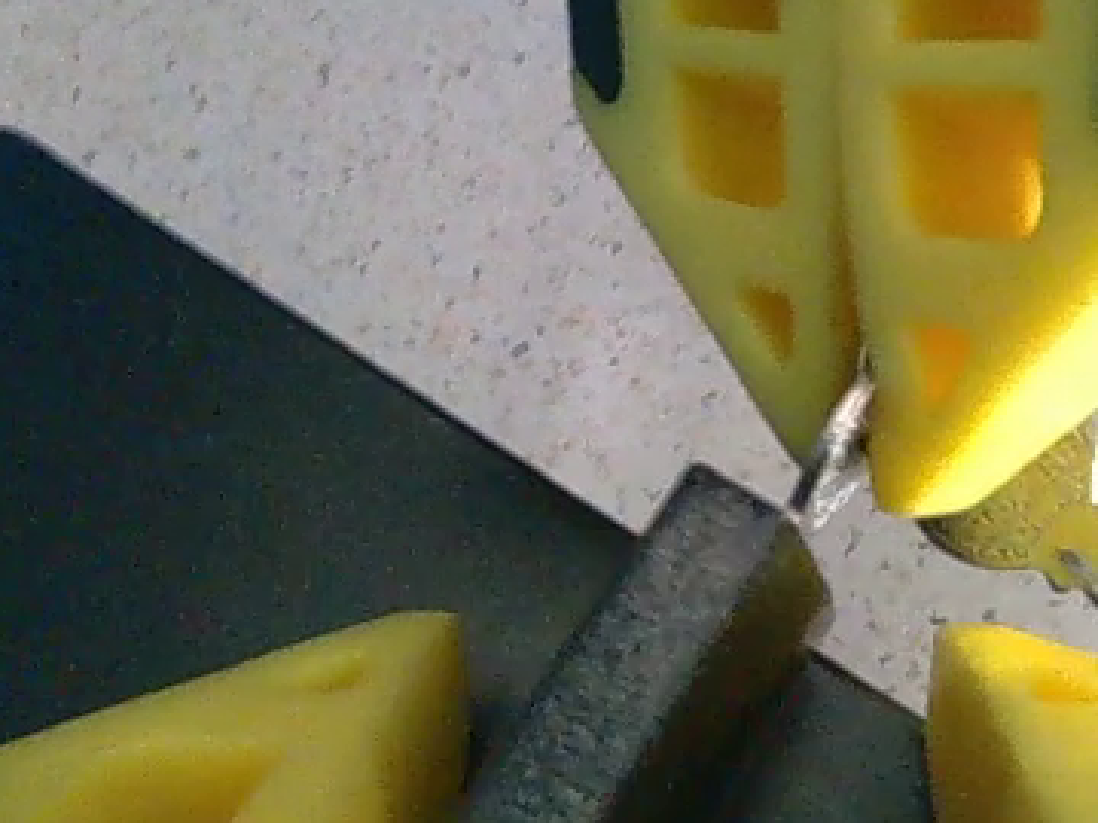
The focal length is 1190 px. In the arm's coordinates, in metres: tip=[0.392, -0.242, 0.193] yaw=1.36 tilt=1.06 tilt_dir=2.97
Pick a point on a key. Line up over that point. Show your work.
Key: at (1047, 522)
Going straight down, the gripper lands at: (693, 690)
Error right in the picture: about 0.030 m
Error up in the picture: about 0.016 m
Picture right, in the arm's axes = (cos(yaw), sin(yaw)) = (cos(1.36), sin(1.36)) = (0.209, 0.978)
Picture up, in the arm's axes = (-sin(yaw), cos(yaw)) = (-0.978, 0.209)
Move = error right * picture right + error up * picture up = 0.030 * (0.209, 0.978) + 0.016 * (-0.978, 0.209) = (-0.009, 0.033) m
Target = tip + move = (0.392, -0.242) + (-0.009, 0.033) = (0.383, -0.209) m
Length of the move = sqrt((-0.009)^2 + 0.033^2) = 0.034 m
Lined up before moving (within 0.02 m)? 0.034 >= 0.02, so no
